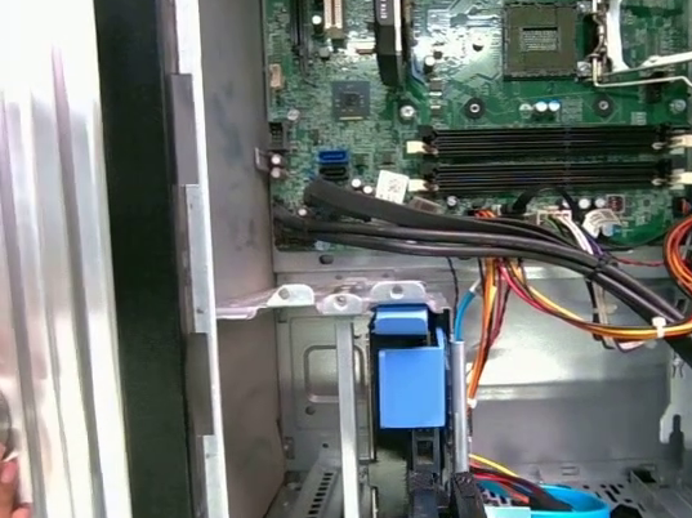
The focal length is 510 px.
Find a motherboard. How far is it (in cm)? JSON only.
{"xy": [436, 94], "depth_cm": 29.4}
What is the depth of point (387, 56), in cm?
22.9
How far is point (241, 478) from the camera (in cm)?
23.3
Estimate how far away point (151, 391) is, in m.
0.148
